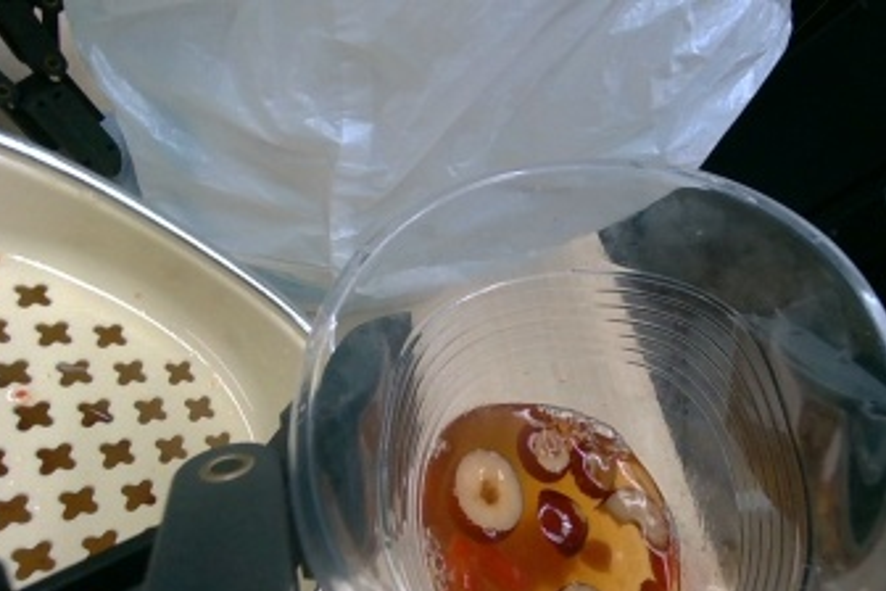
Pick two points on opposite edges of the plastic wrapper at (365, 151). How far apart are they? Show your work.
Physical size ≈ 22.1 cm
Edges: (130, 151), (708, 151)
Size in the image = 708 − 130 = 578 px
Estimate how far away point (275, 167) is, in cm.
20.1
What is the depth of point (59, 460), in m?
0.127
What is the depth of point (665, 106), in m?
0.196
